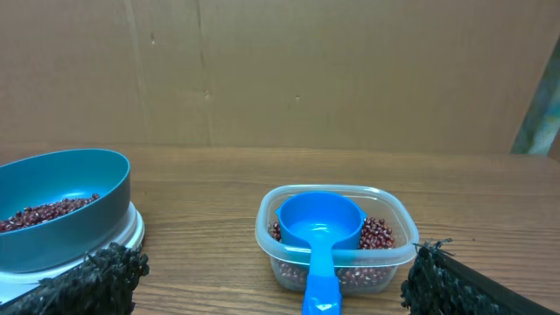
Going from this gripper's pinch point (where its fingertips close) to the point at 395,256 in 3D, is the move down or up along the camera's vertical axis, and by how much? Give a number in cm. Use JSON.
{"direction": "down", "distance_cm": 5.4}

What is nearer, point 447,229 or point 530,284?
point 530,284

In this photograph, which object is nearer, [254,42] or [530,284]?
[530,284]

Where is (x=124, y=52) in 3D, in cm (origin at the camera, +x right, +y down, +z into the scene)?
(-31.2, -21.1, 57.6)

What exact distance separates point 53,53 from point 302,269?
66.6cm

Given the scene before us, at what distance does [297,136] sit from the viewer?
2.076 feet

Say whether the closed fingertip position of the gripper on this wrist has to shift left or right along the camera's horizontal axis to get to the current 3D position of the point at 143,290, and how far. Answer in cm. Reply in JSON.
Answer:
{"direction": "left", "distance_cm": 14.1}

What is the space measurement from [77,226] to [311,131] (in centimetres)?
46.4

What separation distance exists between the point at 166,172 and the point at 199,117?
0.498ft

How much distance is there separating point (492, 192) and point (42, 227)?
23.95 inches

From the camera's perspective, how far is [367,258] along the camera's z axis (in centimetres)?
24.9

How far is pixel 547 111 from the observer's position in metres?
0.573

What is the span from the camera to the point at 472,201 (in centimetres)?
44.8

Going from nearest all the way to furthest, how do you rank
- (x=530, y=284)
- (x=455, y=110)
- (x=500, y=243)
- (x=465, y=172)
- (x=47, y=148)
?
(x=530, y=284) → (x=500, y=243) → (x=465, y=172) → (x=455, y=110) → (x=47, y=148)

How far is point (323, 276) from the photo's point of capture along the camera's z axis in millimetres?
220

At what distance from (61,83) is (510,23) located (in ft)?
2.960

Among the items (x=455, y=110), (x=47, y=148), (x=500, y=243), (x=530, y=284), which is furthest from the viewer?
(x=47, y=148)

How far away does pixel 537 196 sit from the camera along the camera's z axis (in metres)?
0.462

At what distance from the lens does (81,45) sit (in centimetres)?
57.4

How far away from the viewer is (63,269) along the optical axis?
0.279 meters

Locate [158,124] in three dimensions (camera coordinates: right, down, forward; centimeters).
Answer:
(-26.7, -7.1, 63.7)

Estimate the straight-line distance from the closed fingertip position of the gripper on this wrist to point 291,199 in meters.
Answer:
0.230

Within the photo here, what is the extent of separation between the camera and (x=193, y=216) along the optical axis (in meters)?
0.415

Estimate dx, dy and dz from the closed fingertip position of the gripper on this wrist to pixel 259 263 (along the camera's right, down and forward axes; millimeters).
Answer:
(-21, 92, 239)

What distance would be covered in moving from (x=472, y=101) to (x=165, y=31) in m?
0.634

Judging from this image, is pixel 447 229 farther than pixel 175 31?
No

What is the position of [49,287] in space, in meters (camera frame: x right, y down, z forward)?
(-0.050, 0.029, 0.062)
